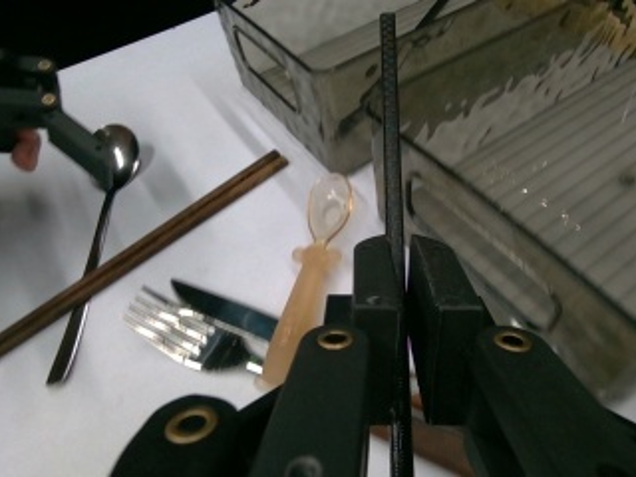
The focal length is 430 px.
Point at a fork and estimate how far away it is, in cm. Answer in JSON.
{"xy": [205, 342], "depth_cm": 21.5}
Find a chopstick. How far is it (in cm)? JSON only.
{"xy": [251, 175], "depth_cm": 28.5}
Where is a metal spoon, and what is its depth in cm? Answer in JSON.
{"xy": [118, 136], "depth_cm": 29.7}
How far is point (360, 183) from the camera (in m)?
0.273
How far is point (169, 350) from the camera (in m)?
0.218
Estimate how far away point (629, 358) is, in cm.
13.1
